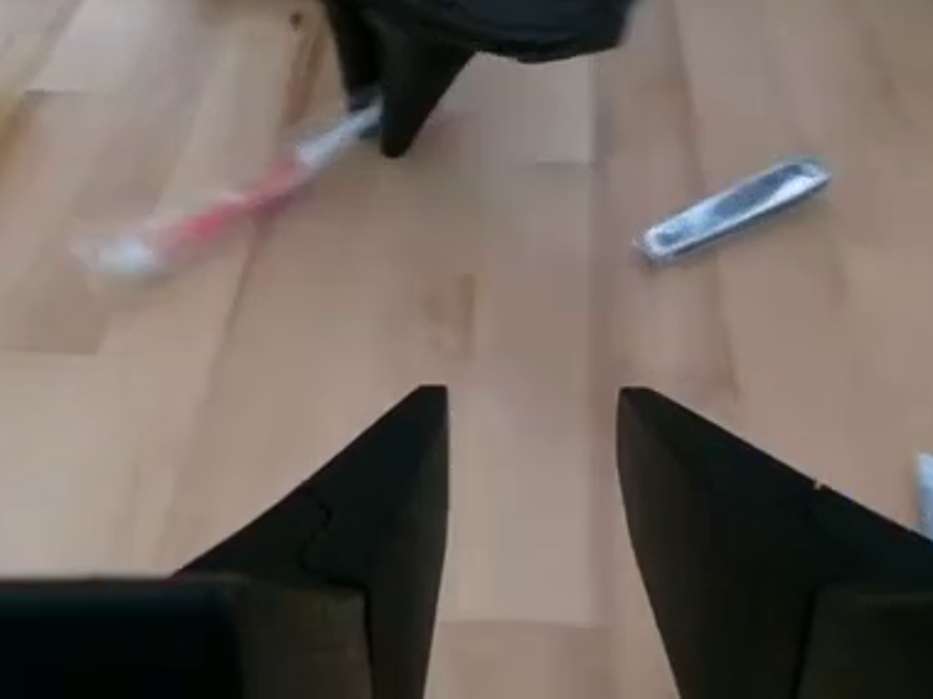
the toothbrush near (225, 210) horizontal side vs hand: left
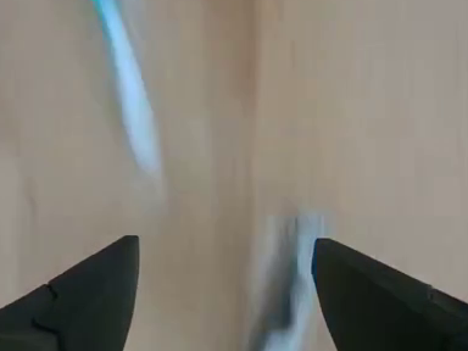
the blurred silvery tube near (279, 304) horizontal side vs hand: right
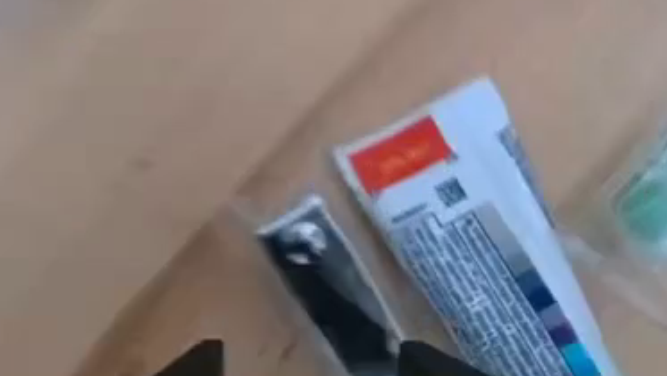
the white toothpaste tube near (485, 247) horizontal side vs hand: right
